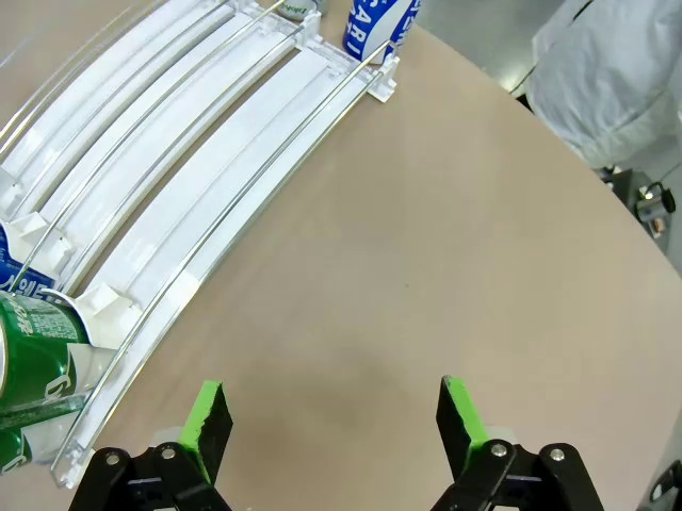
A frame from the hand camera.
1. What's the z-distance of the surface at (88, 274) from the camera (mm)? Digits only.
230
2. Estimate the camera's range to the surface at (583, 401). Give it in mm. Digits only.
279
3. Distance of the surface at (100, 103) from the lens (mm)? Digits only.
251
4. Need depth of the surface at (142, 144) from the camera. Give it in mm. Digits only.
252
